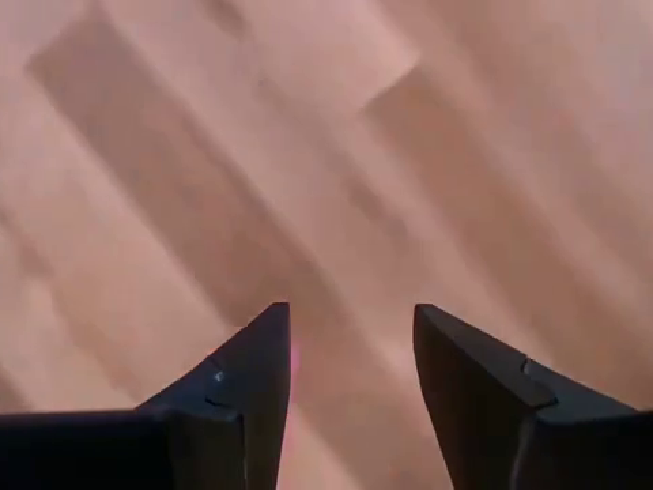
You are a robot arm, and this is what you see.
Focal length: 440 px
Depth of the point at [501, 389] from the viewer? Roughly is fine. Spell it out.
Seven centimetres
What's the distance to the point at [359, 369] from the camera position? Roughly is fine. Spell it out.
Nineteen centimetres
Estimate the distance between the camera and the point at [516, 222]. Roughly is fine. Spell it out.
Nineteen centimetres
